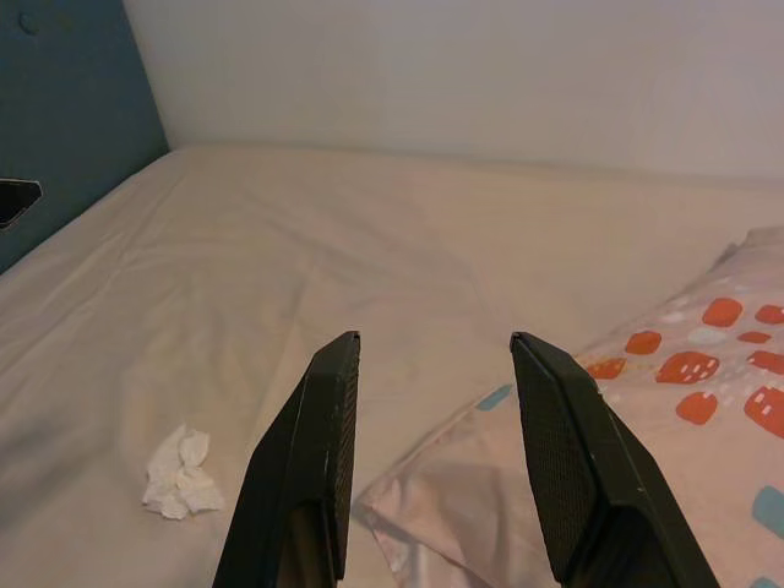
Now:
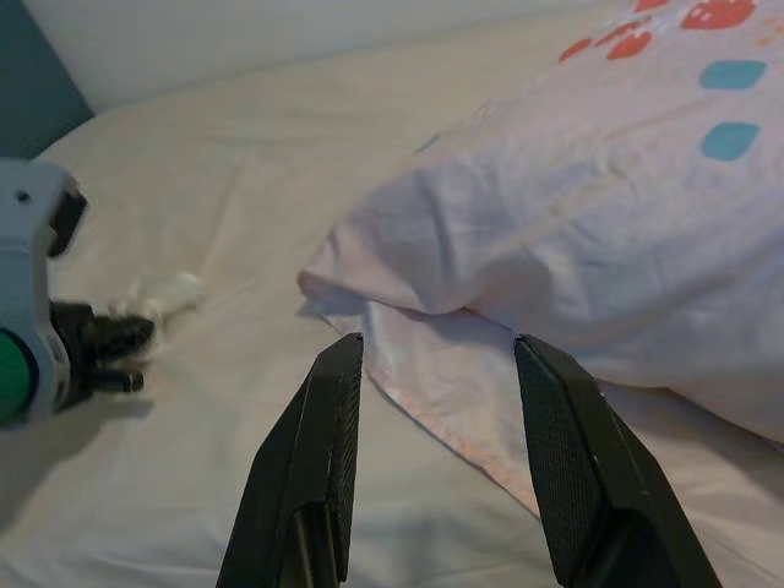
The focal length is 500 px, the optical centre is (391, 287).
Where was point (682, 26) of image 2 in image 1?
[746, 412]
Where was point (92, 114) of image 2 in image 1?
[170, 147]
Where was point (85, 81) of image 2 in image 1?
[168, 116]
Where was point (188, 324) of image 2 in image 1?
hidden
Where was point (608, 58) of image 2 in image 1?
[677, 413]
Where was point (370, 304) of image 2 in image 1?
[419, 545]
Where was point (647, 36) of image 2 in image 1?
[714, 405]
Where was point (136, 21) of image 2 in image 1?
[233, 79]
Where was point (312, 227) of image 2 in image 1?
[368, 394]
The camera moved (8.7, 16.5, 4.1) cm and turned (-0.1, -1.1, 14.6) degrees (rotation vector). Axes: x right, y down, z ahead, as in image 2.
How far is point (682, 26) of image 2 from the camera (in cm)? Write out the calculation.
In image 1: (746, 412)
Lens distortion: small
Corrected for the turn = (746, 412) rotated by (0.1, 1.1, -14.6) degrees = (781, 317)
Disparity in y = 317 - 26 = 291 px
Pixels from centre = 317 - 287 = 30 px
Depth = (focal length * move down - pixels from centre * move ahead) / disparity = (500 * 16.5 - 30 * 4.1) / 291 = (8250 - 123) / 291 = 8127 / 291 = 27.9 cm
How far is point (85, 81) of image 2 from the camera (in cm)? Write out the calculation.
In image 1: (168, 116)
Lens distortion: small
Corrected for the turn = (168, 116) rotated by (0.1, 1.1, -14.6) degrees = (144, 177)
Disparity in y = 177 - 81 = 96 px
Pixels from centre = 177 - 287 = -110 px
Depth = (focal length * move down - pixels from centre * move ahead) / disparity = (500 * 16.5 - (-110) * 4.1) / 96 = (8250 - (-451)) / 96 = 8701 / 96 = 90.6 cm
